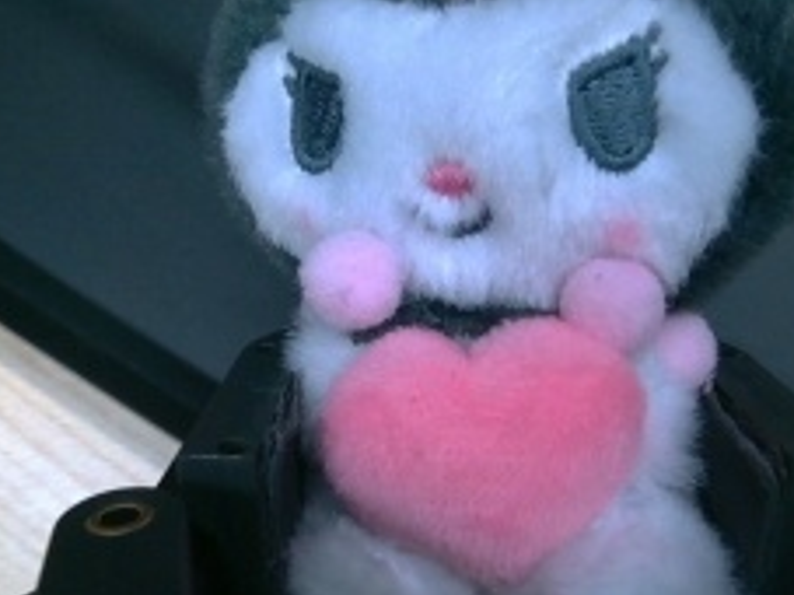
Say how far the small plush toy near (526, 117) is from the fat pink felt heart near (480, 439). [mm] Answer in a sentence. A straight line from the small plush toy near (526, 117) to the fat pink felt heart near (480, 439) would be 26 mm long.
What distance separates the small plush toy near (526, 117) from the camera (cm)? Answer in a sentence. The depth of the small plush toy near (526, 117) is 5.9 cm.
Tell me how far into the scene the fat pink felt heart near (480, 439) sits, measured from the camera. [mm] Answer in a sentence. Along the camera's viewing axis, the fat pink felt heart near (480, 439) is 61 mm out.
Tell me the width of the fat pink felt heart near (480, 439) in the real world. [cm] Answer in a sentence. Side to side, the width of the fat pink felt heart near (480, 439) is about 2.5 cm.
